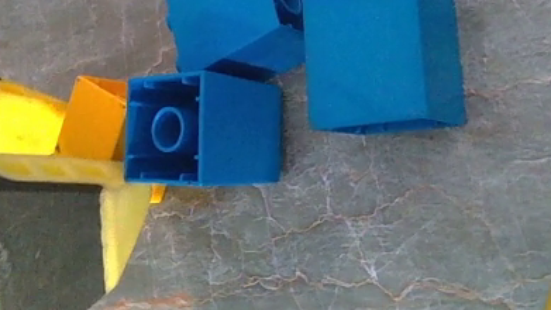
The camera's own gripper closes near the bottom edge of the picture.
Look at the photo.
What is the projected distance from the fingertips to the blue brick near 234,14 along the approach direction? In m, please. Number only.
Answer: 0.087
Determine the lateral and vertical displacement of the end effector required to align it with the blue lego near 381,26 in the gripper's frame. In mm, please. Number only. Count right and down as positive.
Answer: +27, -28
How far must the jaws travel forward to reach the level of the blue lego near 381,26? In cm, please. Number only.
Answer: 5.9
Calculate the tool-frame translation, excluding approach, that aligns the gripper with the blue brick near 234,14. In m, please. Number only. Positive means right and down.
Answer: -0.010, -0.022
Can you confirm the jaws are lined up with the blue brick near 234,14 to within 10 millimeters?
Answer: no
